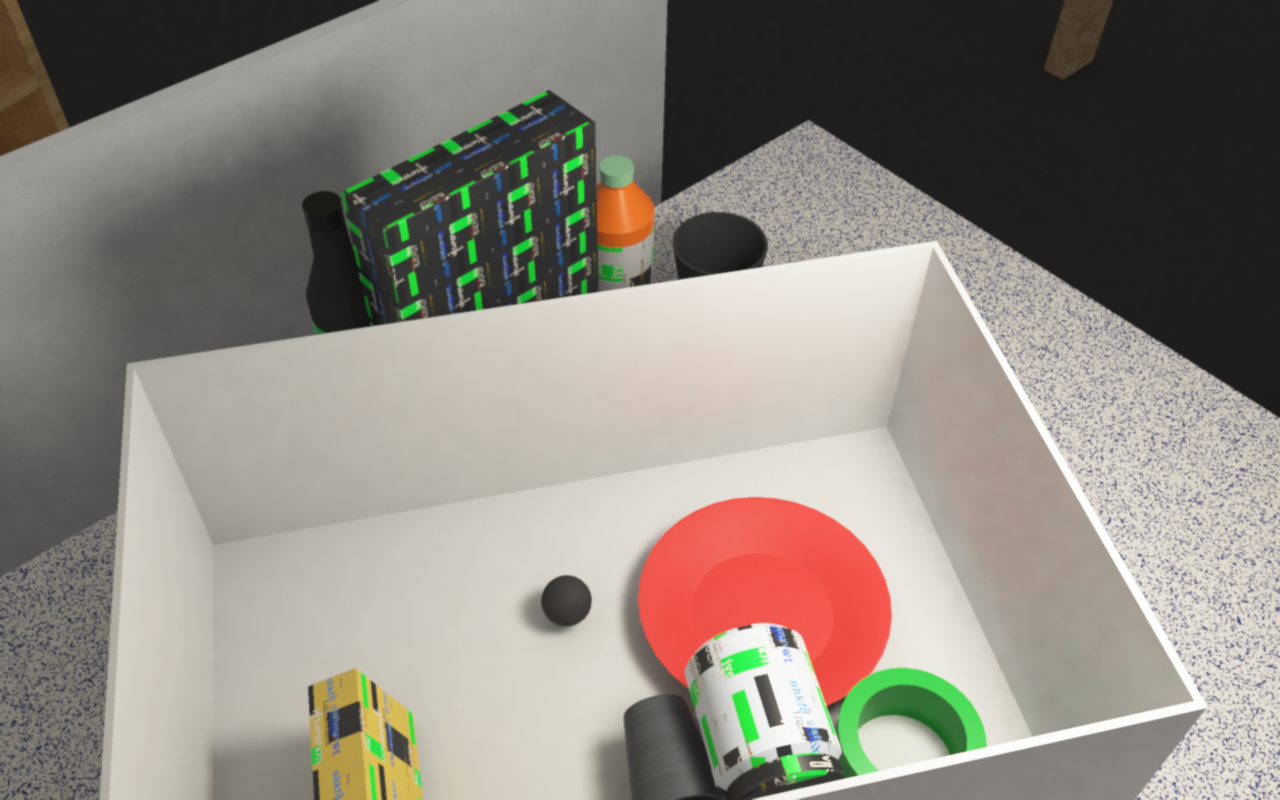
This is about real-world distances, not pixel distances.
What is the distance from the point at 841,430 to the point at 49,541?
88.4cm

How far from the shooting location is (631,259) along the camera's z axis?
1.125 m

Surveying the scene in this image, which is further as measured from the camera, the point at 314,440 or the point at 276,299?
the point at 276,299

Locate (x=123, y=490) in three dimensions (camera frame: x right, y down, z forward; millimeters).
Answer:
(-328, 57, 772)

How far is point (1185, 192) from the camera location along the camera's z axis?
256.5cm

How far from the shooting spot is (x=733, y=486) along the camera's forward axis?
1051 millimetres

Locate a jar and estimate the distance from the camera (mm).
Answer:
(762,713), 786 mm

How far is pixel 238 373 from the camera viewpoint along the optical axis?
86.8 cm

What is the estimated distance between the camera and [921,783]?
2.196 feet

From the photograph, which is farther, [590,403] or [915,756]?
[590,403]

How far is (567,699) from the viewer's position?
0.917m

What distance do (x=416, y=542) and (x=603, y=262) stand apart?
31.2cm

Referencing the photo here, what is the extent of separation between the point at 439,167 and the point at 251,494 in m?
0.300

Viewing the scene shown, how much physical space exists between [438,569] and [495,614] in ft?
0.213

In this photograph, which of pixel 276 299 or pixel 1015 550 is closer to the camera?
pixel 1015 550

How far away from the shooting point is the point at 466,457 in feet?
3.265

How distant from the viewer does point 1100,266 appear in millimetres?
2411

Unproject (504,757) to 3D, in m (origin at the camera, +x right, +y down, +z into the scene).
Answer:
(-0.099, 0.261, 0.886)

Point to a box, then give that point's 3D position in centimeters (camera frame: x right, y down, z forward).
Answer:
(482, 218), at (-12.2, -14.1, 94.3)
